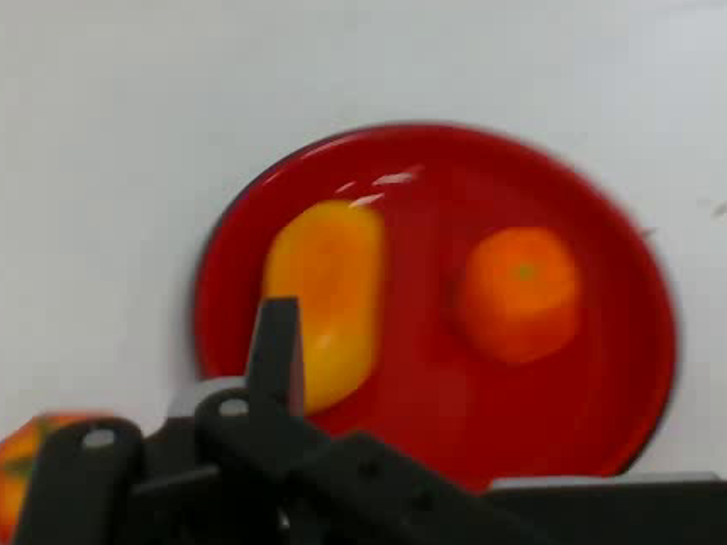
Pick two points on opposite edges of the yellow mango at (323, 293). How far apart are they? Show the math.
Physical size ~ 10.9 cm
Edge pixels: (323, 202), (323, 408)
Apparent size = 408 - 202 = 206 px
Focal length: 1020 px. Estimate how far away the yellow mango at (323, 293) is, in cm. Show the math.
Depth = focal length * physical size / apparent size = 1020 * 10.9 / 206 = 54.0 cm
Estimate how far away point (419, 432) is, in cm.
50.9
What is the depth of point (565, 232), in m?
0.575
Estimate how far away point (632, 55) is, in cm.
68.5
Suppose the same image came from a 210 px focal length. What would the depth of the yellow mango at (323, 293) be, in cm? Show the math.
Depth = focal length * physical size / apparent size = 210 * 10.9 / 206 = 11.1 cm
